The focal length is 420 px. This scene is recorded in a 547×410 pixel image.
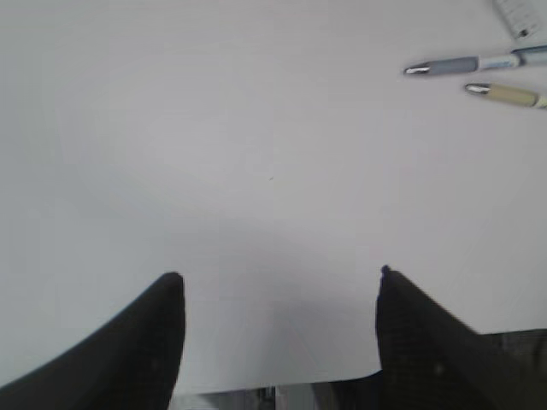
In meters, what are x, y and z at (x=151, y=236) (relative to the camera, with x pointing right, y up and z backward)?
(-0.092, -0.034, -0.316)

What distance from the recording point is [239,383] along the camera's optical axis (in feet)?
1.03

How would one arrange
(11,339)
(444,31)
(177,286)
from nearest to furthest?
(177,286), (11,339), (444,31)

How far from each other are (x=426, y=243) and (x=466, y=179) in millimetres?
60

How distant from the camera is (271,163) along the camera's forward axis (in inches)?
12.76

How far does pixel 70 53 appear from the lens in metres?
0.32

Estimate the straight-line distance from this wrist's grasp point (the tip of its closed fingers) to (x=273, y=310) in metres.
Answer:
0.21

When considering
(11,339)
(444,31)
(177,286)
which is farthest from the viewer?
(444,31)

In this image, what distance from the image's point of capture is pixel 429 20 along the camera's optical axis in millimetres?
338

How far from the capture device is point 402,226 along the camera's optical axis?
12.92 inches

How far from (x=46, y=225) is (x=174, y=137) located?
11.4cm

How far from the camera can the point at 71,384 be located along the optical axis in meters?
0.07

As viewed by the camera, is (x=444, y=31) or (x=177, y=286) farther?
(x=444, y=31)

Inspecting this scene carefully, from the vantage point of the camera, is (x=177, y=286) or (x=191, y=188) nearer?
(x=177, y=286)

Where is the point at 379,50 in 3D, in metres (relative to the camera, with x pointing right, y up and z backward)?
(0.083, 0.111, -0.334)

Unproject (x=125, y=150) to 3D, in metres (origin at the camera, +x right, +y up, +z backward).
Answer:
(-0.112, 0.030, -0.318)

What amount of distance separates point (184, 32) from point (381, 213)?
0.679 ft

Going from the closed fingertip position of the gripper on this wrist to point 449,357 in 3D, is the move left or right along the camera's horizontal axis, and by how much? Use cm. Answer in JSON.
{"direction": "right", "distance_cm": 3.0}

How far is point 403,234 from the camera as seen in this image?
1.076 feet

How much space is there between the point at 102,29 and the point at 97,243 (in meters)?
0.16

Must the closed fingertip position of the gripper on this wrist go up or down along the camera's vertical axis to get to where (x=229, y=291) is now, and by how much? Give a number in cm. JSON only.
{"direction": "down", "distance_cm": 4.4}

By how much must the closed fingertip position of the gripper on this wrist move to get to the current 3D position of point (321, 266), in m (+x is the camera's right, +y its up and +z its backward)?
(0.034, -0.027, -0.202)

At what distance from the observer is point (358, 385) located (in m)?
0.32

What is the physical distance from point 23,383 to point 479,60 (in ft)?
1.17

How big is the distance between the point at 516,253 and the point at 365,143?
147 millimetres

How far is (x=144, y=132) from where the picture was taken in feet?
1.05
